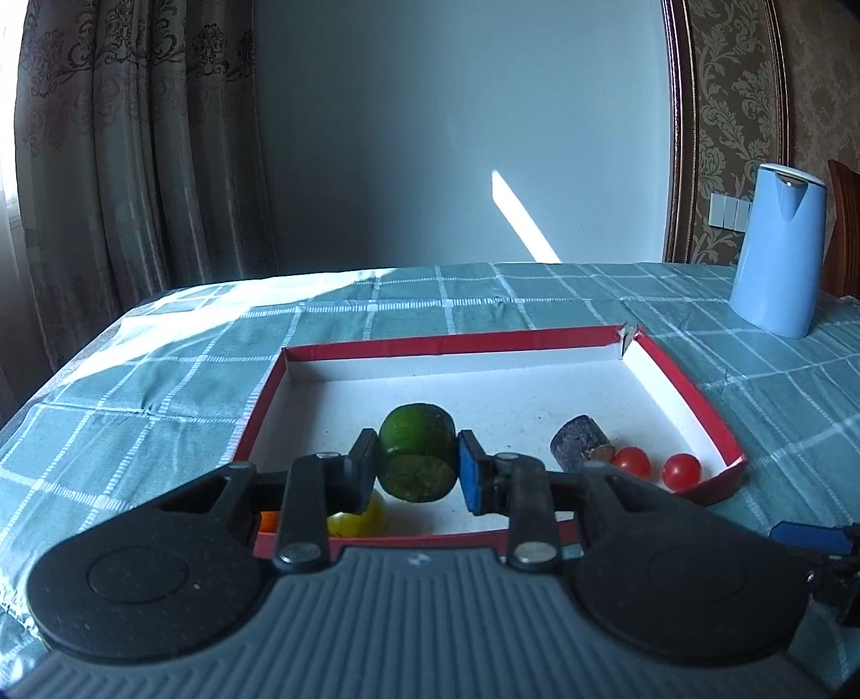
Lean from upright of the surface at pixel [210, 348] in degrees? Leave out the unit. 90
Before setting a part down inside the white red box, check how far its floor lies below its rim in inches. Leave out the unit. 1.2
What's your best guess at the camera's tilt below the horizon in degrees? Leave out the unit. 29
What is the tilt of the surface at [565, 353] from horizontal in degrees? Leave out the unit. 72
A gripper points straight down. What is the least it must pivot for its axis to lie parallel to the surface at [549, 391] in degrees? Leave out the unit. 87
